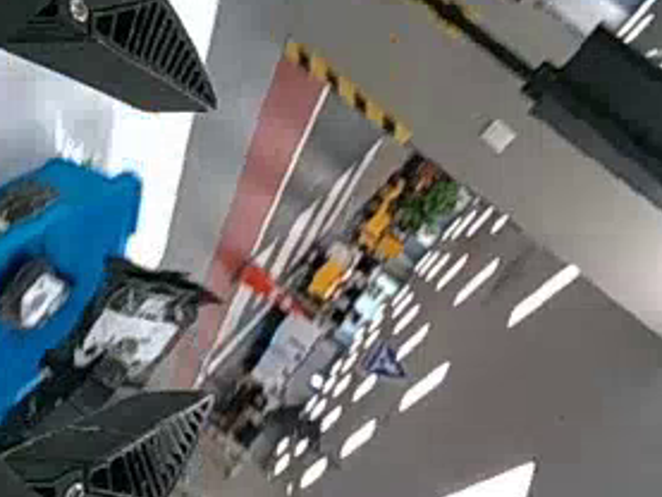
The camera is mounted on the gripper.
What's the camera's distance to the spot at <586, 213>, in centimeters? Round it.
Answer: ~238 cm
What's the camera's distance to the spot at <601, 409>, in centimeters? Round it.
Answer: ~294 cm
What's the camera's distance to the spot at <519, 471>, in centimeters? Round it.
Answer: ~332 cm
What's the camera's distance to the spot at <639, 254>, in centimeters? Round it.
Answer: ~234 cm
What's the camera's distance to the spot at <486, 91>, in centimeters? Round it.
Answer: ~231 cm
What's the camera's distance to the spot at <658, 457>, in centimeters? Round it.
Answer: ~223 cm
